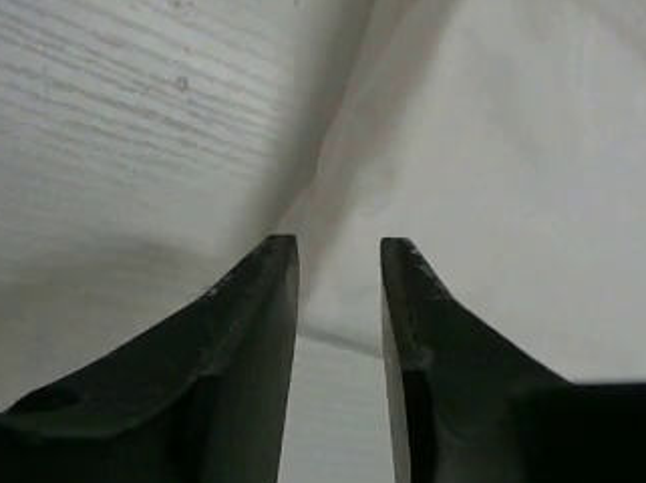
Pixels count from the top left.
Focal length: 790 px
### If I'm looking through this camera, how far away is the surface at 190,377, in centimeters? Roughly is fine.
8cm.

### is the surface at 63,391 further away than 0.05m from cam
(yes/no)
Yes.

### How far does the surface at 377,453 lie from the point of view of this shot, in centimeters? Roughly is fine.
21cm.

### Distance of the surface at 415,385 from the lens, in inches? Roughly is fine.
3in.

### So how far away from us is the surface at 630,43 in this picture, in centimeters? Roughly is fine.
26cm.

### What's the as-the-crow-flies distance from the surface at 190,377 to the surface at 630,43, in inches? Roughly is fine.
9in.

